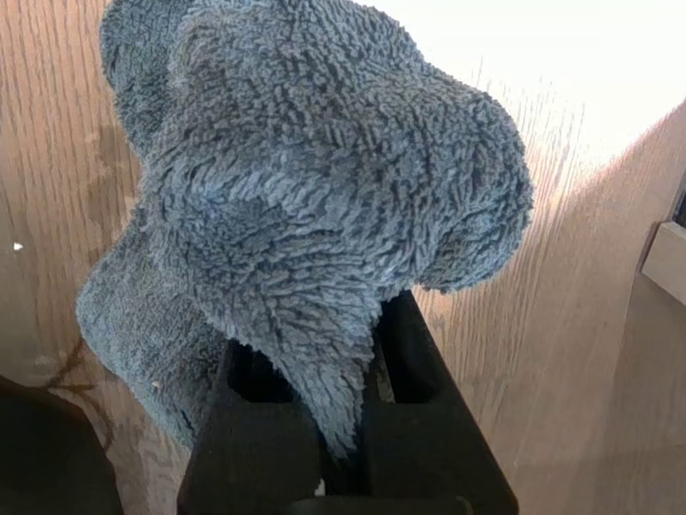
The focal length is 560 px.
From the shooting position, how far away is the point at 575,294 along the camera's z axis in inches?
25.32

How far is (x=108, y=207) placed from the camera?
1.477 feet

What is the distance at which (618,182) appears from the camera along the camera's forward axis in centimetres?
57.9

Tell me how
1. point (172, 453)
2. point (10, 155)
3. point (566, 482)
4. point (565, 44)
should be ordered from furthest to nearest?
point (566, 482), point (172, 453), point (565, 44), point (10, 155)

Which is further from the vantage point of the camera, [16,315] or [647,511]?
[647,511]

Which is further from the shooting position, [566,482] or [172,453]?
[566,482]

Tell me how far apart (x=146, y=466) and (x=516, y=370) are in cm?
43.7

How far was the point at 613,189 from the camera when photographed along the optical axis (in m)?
0.58

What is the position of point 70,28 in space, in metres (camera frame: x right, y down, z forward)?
(-0.196, -0.165, 0.377)

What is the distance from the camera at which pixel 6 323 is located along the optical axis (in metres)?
0.48

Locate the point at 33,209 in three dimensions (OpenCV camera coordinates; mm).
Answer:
(-257, -40, 433)

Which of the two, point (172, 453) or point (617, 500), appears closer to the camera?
point (172, 453)

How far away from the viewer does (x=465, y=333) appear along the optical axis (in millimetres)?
631

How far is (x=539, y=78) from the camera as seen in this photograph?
50.2 centimetres

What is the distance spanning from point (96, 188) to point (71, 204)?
2.6 centimetres

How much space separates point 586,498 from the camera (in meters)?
0.84

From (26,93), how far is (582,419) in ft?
2.38

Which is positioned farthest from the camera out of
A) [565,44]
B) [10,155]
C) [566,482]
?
[566,482]

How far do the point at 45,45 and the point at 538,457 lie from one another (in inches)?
29.05

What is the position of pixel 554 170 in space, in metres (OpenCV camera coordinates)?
(0.197, -0.082, 0.555)

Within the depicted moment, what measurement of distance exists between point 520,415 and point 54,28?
2.139 feet

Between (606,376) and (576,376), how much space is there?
4.1 cm

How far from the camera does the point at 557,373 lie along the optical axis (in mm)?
696
